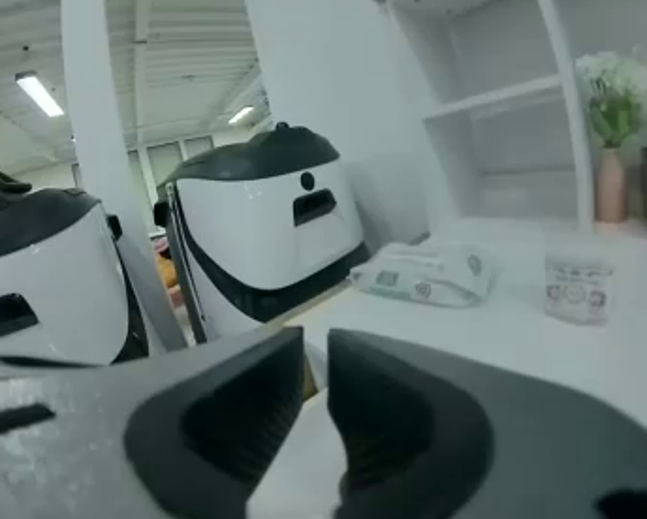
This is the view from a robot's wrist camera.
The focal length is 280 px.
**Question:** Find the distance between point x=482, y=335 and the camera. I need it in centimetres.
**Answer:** Looks like 28.2 cm.

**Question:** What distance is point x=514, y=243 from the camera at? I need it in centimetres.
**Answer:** I'd say 42.6 cm.

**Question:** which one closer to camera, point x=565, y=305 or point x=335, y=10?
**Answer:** I'd say point x=565, y=305.

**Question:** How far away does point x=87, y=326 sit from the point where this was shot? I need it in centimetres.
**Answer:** About 50.0 cm.

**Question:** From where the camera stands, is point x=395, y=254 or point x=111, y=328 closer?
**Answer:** Should be point x=395, y=254.

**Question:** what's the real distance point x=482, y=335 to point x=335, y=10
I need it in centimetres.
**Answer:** They're about 106.1 cm apart.

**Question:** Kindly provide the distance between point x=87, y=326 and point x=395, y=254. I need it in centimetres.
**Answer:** roughly 61.7 cm

